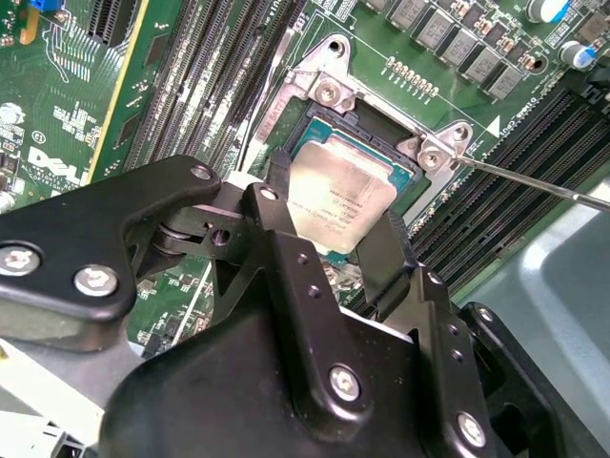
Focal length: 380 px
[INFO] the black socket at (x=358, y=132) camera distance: 140 millimeters
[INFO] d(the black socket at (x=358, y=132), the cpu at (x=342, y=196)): 24 millimeters
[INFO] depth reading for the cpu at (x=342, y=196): 145 millimeters
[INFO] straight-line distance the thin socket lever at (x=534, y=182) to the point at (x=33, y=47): 169 millimeters
